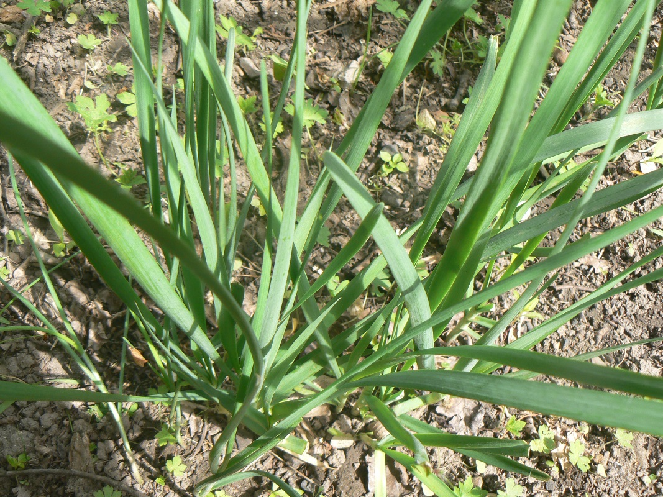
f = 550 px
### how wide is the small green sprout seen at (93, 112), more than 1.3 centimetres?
Yes.

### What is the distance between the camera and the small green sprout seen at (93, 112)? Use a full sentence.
The distance between the lens and the small green sprout seen at (93, 112) is 33.2 centimetres.

